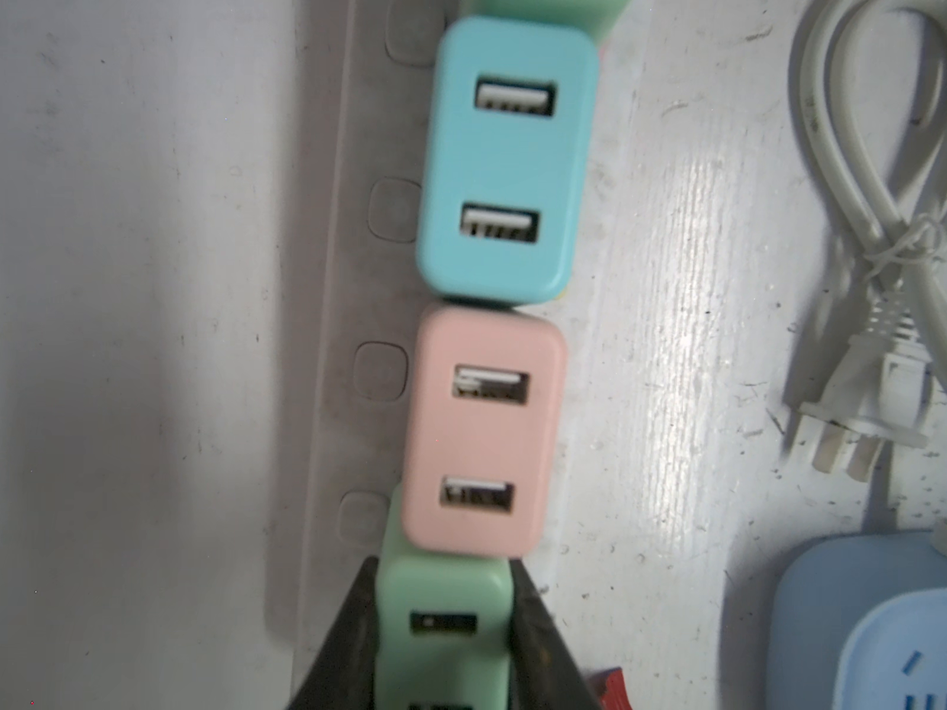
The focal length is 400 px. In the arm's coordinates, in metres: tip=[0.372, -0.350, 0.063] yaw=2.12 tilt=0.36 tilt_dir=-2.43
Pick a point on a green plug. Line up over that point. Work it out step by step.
Green plug: pixel (445, 597)
Spot straight below the gripper: (437, 577)
Error right in the picture ≈ 0.003 m
Error up in the picture ≈ 0.010 m (measured in the arm's xy plane; from this camera angle, the point appears below the landing spot)
Picture right, in the arm's axes = (cos(yaw), sin(yaw)) = (cos(2.12), sin(2.12)) = (-0.522, 0.853)
Picture up, in the arm's axes = (-sin(yaw), cos(yaw)) = (-0.853, -0.522)
Move = error right × picture right + error up × picture up = 0.003 × (-0.522, 0.853) + 0.010 × (-0.853, -0.522) = (-0.010, -0.003) m
Target = tip + move = (0.372, -0.350) + (-0.010, -0.003) = (0.362, -0.353) m
Length of the move = √((-0.010)² + (-0.003)²) = 0.010 m
Already lined up (within 0.02 m)? 0.010 < 0.02, so yes
